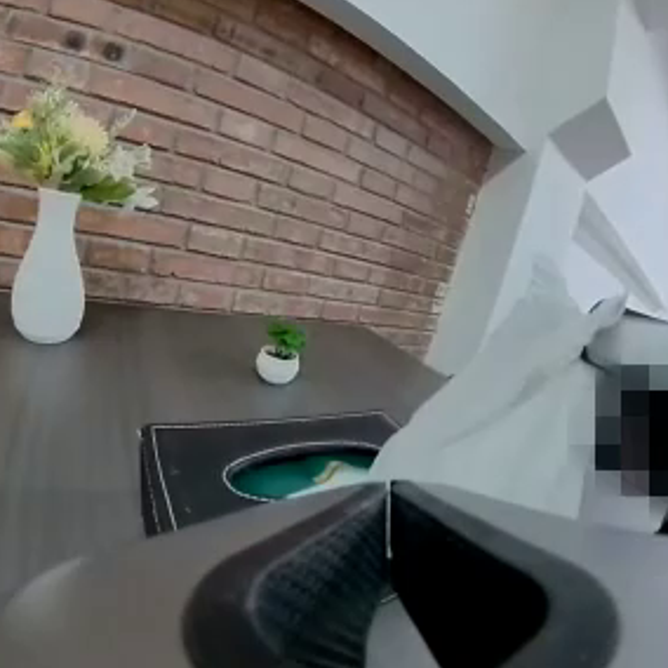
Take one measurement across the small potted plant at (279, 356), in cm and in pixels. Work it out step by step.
True span ~ 9.0 cm
Edges: (273, 381), (288, 322)
Span in the image = sqrt((288 - 273)**2 + (381 - 322)**2) = 61 px
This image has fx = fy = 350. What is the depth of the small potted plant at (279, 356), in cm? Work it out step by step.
Depth = focal length * true span / span in the image = 350 * 9.0 / 61 = 51.6 cm
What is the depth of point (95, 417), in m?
0.301
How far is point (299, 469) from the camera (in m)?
0.214
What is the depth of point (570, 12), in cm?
88.5
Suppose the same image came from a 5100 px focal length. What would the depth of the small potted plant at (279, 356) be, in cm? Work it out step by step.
Depth = focal length * true span / span in the image = 5100 * 9.0 / 61 = 752.5 cm
